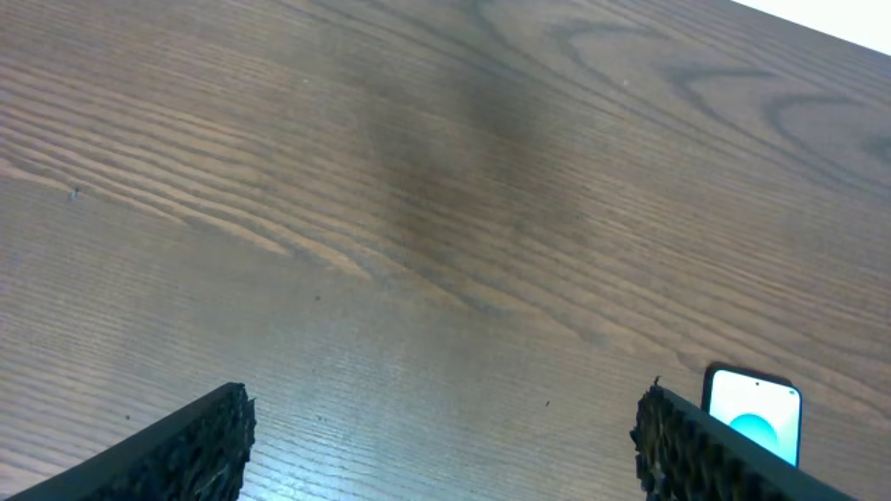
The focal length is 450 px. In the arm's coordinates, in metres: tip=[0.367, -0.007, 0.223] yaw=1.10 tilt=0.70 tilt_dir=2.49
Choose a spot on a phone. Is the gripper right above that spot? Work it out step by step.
Phone: pixel (749, 398)
Going straight down, the gripper lands at: (396, 373)
Gap right in the picture ≈ 0.266 m
Gap up in the picture ≈ -0.017 m
Picture right, in the arm's axes = (cos(yaw), sin(yaw)) = (cos(1.10), sin(1.10)) = (0.454, 0.891)
Picture up, in the arm's axes = (-sin(yaw), cos(yaw)) = (-0.891, 0.454)
Move = gap right × picture right + gap up × picture up = 0.266 × (0.454, 0.891) + (-0.017) × (-0.891, 0.454) = (0.136, 0.229) m
New position = tip + move = (0.367, -0.007) + (0.136, 0.229) = (0.503, 0.222) m
Distance to move = √(0.136² + 0.229²) = 0.266 m
Lined up (within 0.02 m)? 0.266 ≥ 0.02, so no
